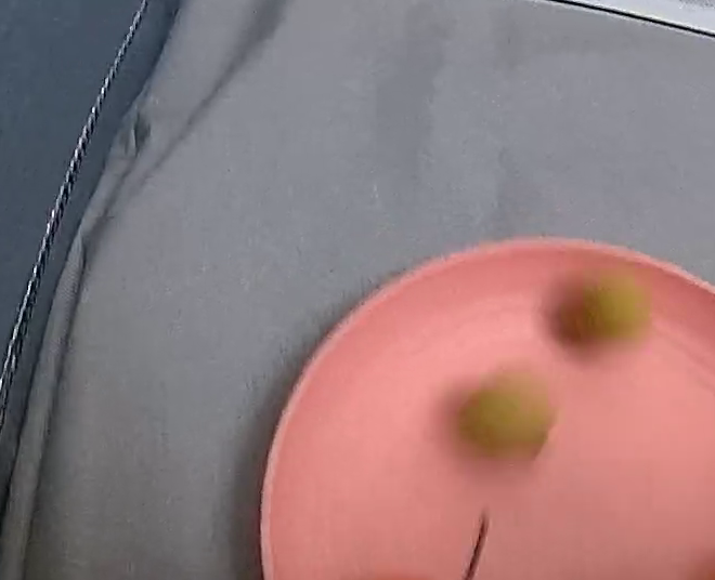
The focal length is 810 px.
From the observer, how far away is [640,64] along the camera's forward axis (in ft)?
1.25

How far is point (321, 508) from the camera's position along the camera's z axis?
224 mm

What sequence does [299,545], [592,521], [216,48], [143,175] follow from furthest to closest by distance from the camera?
[216,48] → [143,175] → [592,521] → [299,545]

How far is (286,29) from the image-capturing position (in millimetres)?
358

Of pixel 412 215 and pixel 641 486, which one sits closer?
pixel 641 486

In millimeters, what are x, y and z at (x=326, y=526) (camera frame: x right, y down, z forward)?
(-8, 67, 222)

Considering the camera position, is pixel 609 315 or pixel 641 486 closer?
pixel 641 486

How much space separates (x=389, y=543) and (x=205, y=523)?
5.4 cm

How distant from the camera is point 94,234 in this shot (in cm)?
27.4

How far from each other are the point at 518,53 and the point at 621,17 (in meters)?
0.08

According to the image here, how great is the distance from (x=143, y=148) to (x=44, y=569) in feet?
0.57

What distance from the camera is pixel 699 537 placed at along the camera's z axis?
9.16 inches

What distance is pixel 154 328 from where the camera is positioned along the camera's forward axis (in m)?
0.25

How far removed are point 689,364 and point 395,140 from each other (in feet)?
0.47

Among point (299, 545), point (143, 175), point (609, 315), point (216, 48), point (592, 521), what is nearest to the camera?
point (299, 545)

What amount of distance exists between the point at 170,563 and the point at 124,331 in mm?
77

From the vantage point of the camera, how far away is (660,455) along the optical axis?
0.815 feet

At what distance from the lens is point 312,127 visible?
322 millimetres

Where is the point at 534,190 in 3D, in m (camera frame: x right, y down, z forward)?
(0.072, -0.042, 0.323)

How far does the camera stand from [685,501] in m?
0.24

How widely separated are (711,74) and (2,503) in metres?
0.38

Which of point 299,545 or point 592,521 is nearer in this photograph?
point 299,545

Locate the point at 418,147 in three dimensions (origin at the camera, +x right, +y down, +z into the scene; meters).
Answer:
(0.025, -0.059, 0.327)
